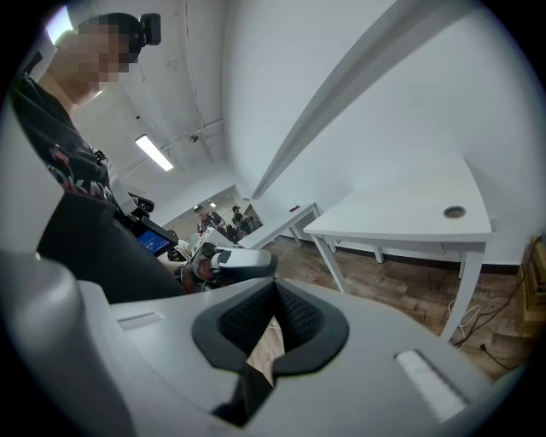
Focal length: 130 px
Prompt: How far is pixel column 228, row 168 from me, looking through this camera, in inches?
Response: 141.3 in.

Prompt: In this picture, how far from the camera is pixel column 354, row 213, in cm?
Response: 55.5 cm.

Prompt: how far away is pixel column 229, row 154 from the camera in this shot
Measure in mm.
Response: 3071 mm.

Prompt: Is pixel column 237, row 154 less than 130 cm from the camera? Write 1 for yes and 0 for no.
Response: 0

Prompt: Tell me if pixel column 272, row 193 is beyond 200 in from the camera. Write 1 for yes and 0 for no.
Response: 0

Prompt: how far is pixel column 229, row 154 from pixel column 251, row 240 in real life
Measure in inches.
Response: 102.6 in.

